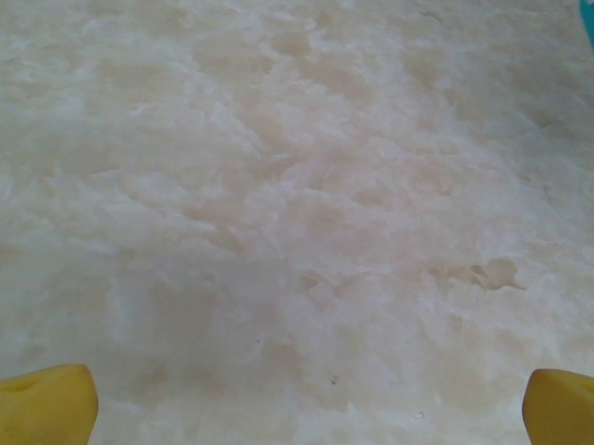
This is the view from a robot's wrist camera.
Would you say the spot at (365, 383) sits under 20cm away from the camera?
nope
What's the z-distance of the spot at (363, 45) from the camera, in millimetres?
Close to 431mm.
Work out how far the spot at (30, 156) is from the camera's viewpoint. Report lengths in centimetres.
I'd say 30.7cm.
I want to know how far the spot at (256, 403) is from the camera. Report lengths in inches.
Roughly 9.9in.
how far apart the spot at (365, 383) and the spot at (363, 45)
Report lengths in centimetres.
Close to 32.4cm.
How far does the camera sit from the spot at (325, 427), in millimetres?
It's 252mm away.
